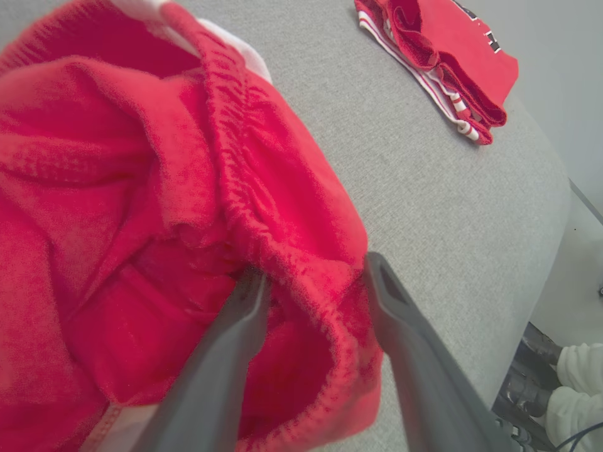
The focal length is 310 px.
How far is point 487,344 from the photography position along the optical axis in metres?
0.220

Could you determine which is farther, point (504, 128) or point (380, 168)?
point (504, 128)

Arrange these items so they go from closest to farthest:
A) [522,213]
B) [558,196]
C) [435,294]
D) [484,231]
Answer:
[435,294], [484,231], [522,213], [558,196]

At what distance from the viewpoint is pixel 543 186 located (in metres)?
0.349

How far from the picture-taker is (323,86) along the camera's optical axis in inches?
9.72

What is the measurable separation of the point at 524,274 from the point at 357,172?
0.188 metres

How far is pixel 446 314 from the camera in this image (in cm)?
21.1

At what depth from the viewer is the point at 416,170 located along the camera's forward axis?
0.252 meters

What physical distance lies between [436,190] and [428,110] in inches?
3.98

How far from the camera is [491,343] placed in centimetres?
22.2

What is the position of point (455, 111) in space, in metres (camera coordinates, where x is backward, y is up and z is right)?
(-0.302, 0.117, 0.156)

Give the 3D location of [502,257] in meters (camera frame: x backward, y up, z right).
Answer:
(-0.262, -0.028, 0.177)

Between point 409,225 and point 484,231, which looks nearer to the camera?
point 409,225

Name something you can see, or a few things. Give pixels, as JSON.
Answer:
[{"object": "garment", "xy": [110, 157]}]

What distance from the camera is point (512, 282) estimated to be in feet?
0.843

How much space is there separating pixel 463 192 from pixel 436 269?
9.5 centimetres

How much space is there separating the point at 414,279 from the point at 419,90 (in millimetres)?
211

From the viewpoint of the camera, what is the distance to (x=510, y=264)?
0.265m
